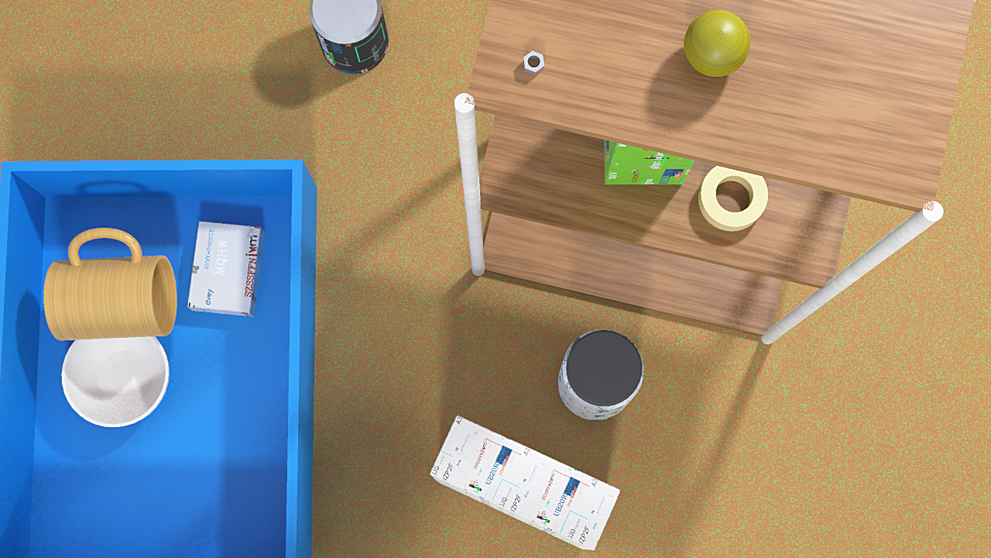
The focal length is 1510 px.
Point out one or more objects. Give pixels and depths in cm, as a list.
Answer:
- mug (110, 293): 147.5 cm
- bowl (115, 379): 158.2 cm

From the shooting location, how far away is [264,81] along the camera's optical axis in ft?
5.395

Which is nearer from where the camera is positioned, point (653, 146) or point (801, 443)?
point (653, 146)

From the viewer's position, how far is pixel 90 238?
4.859ft

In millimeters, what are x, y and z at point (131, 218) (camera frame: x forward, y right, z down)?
(1616, -389, -64)

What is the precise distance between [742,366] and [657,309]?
0.108 m

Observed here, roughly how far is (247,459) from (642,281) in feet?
1.484

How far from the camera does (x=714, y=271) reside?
1596 millimetres

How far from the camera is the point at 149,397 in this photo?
1.573m

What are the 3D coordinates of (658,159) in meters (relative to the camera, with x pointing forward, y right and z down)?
(1.214, 0.131, -0.096)

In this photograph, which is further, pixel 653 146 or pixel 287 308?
pixel 287 308

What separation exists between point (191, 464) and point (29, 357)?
0.200 m

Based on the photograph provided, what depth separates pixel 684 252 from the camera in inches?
50.77

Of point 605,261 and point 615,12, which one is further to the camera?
point 605,261

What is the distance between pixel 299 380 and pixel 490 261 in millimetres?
254

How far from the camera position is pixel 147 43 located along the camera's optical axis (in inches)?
65.05

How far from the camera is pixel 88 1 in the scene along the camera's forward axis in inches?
65.39

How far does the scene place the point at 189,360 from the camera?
5.215ft
